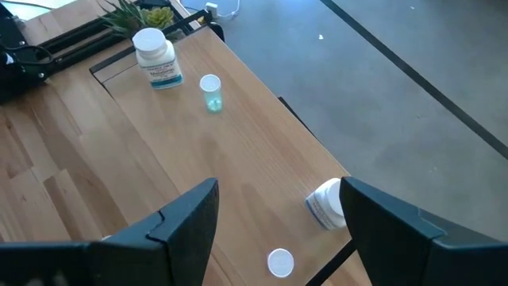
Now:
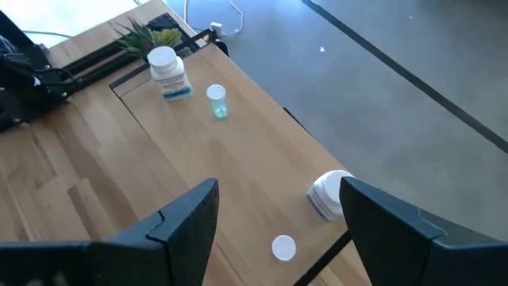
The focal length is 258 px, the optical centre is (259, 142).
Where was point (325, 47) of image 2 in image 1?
[324, 34]
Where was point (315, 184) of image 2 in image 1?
[317, 192]
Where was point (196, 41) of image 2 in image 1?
[190, 23]
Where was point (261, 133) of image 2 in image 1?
[258, 129]
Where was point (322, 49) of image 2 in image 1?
[321, 37]
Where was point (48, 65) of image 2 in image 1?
[23, 41]
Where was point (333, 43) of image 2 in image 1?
[332, 31]
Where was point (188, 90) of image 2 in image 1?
[179, 78]
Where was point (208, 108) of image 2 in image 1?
[200, 99]
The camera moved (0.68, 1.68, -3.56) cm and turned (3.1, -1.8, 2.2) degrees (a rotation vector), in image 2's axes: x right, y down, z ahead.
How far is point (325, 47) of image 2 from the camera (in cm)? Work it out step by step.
In image 1: (324, 34)
Lens distortion: small
Corrected for the turn = (324, 34) rotated by (-3.1, 1.8, -2.2) degrees = (327, 47)
Shift in x = 327 - 325 = 2 px, too small to triangulate
Estimated depth ≈ 183.3 cm
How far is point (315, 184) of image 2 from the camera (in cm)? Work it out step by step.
In image 1: (317, 192)
Lens distortion: small
Corrected for the turn = (317, 192) rotated by (-3.1, 1.8, -2.2) degrees = (329, 205)
Shift in y = 205 - 184 = 21 px
Pixels from centre = 205 - 142 = 63 px
Depth = (focal length * move down - pixels from centre * move ahead) / shift = (258 * 1.68 - 63 * (-3.56)) / 21 = (433.44 - (-224.28)) / 21 = 657.72 / 21 = 31.3 cm
